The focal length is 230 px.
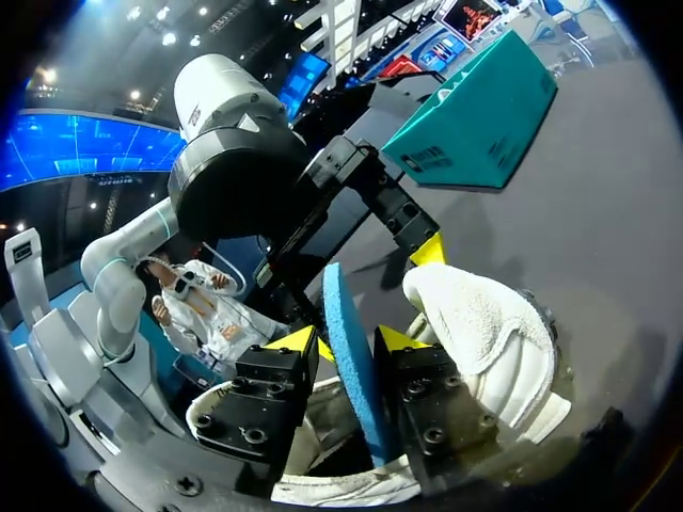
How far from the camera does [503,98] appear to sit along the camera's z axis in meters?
0.210

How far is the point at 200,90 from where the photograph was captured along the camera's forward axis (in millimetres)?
145

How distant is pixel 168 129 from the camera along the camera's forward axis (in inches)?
143.09

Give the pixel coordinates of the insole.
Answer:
(339,293)

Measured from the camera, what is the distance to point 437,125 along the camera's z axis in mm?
253

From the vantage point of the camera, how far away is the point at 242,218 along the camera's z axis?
12.4cm

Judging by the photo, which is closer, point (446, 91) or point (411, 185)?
point (446, 91)

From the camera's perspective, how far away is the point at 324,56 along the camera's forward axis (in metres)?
4.932

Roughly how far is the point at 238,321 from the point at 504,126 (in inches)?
51.60

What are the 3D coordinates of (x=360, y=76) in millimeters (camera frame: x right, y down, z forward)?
(395, -4897, 5189)

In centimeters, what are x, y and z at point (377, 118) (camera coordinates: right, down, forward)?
(35.1, -145.1, 228.1)

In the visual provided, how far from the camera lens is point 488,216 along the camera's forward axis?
0.822ft

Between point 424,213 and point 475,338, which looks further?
point 424,213

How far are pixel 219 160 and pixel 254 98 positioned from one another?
102 millimetres

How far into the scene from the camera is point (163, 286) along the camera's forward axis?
101.6cm

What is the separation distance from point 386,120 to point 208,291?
7.958ft

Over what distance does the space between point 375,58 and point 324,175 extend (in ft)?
24.527

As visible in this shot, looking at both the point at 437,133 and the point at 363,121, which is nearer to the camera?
the point at 437,133
